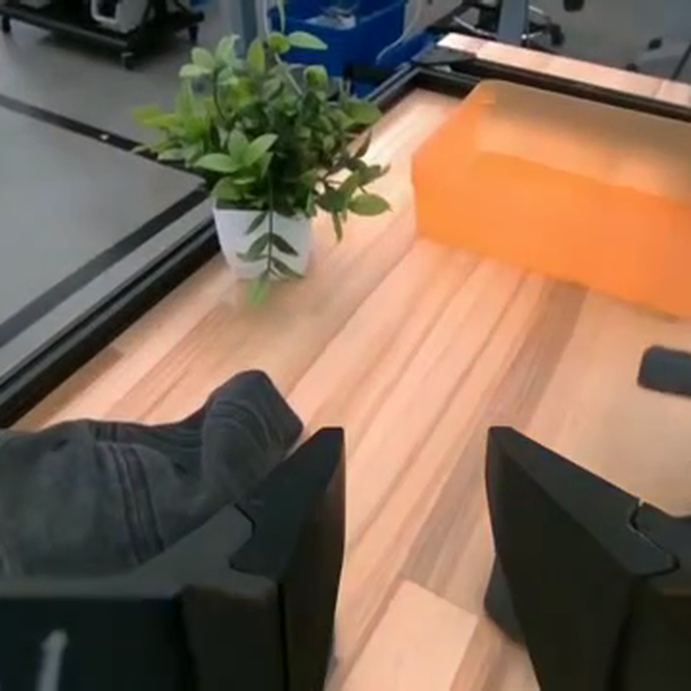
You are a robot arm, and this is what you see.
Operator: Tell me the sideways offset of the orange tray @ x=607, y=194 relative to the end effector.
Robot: Right by 15 cm.
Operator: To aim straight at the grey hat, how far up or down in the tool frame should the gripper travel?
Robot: Down by 10 cm.
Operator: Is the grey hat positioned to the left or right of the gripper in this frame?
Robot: Left.
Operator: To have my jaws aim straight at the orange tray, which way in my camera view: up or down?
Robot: Up.
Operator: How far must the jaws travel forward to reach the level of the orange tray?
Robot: ~33 cm.
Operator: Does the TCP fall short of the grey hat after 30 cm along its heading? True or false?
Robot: False.
